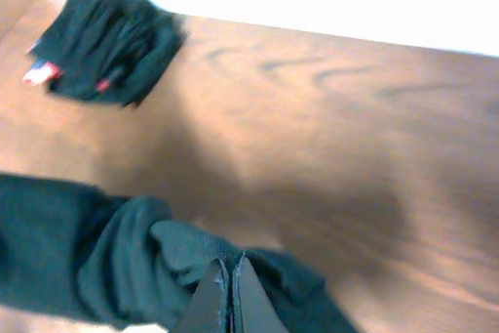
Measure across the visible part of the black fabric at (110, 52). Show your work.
Physical span ≈ 21.3 cm
Opposite edges: (58, 16), (155, 84)
Span in the image = √((155 − 58)² + (84 − 16)²) = 118 px
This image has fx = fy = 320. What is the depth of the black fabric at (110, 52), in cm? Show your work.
Distance from the camera = focal length × physical span ÷ span in the image = 320 × 21.3 ÷ 118 = 57.8 cm
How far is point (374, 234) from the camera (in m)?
0.392
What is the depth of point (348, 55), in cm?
50.8
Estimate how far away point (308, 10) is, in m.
0.524
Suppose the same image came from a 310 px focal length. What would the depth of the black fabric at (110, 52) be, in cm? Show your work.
Distance from the camera = focal length × physical span ÷ span in the image = 310 × 21.3 ÷ 118 = 56.0 cm
